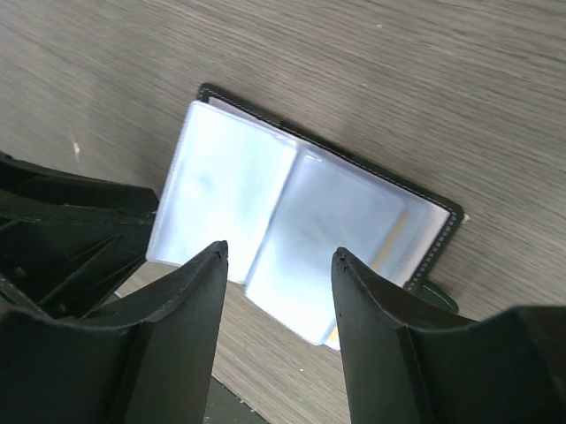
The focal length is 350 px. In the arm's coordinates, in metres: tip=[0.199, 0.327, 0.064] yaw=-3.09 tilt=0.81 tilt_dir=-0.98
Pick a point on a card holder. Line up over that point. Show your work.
Card holder: at (258, 183)
Going straight down, the gripper lands at: (314, 232)
Error right in the image ≈ -0.032 m
Error up in the image ≈ 0.025 m
Image right, in the arm's axes = (cos(yaw), sin(yaw)) = (cos(-3.09), sin(-3.09)) = (-0.999, -0.052)
Image up, in the arm's axes = (-sin(yaw), cos(yaw)) = (0.052, -0.999)
Move = error right × image right + error up × image up = -0.032 × (-0.999, -0.052) + 0.025 × (0.052, -0.999) = (0.033, -0.023) m
New position = tip + move = (0.199, 0.327) + (0.033, -0.023) = (0.232, 0.304) m
Distance to move = √(0.033² + (-0.023)²) = 0.040 m
Lined up before the move (within 0.02 m)? 0.040 ≥ 0.02, so no
